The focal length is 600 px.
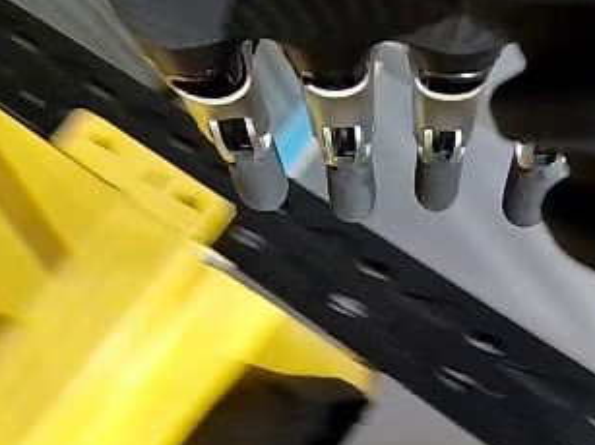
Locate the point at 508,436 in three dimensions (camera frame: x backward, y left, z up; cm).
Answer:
(-22.3, -8.4, -8.5)

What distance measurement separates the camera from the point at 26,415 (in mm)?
246

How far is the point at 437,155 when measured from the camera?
180 mm

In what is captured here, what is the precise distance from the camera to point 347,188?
0.662ft

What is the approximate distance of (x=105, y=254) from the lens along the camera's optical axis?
0.271 meters

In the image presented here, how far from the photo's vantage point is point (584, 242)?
0.059m

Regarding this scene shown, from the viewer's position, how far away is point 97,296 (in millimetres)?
264

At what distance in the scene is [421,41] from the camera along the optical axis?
12.7 centimetres

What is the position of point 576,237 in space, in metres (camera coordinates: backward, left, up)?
(-0.061, -0.029, -0.001)

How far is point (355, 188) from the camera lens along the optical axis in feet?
0.663

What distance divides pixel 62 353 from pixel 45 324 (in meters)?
0.014

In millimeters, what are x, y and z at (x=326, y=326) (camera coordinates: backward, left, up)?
(-252, -12, -43)

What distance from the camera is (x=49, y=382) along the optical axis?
0.250m
